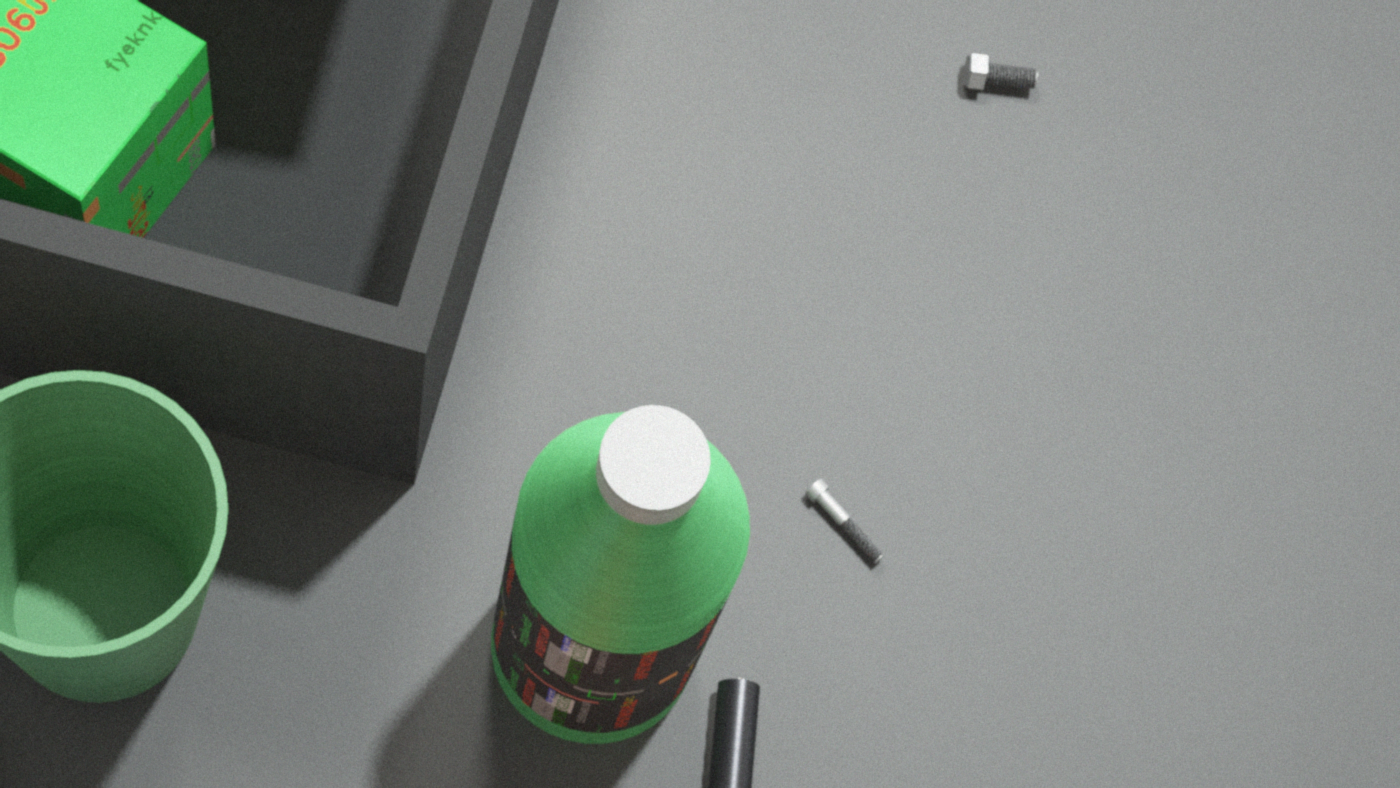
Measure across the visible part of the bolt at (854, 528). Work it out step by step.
Physical size ≈ 3.5 cm
Endpoints: (811, 485), (883, 556)
Size in the image = √((883 - 811)² + (556 - 485)²) = 101 px
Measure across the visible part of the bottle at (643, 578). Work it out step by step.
Physical size ≈ 6.7 cm
Endpoints: (507, 551), (728, 596)
Size in the image = √((728 - 507)² + (596 - 551)²) = 226 px
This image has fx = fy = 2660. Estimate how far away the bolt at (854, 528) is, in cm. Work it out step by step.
Depth = focal length · physical size / size in the image = 2660 · 3.5 / 101 = 92.2 cm
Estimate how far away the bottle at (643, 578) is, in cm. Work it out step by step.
Depth = focal length · physical size / size in the image = 2660 · 6.7 / 226 = 78.9 cm
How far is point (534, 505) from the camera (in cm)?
76.3
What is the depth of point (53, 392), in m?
0.799
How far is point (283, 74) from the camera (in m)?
0.952
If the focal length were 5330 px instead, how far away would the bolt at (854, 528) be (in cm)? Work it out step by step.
Depth = focal length · physical size / size in the image = 5330 · 3.5 / 101 = 184.7 cm
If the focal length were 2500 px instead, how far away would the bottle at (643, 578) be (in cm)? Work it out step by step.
Depth = focal length · physical size / size in the image = 2500 · 6.7 / 226 = 74.1 cm
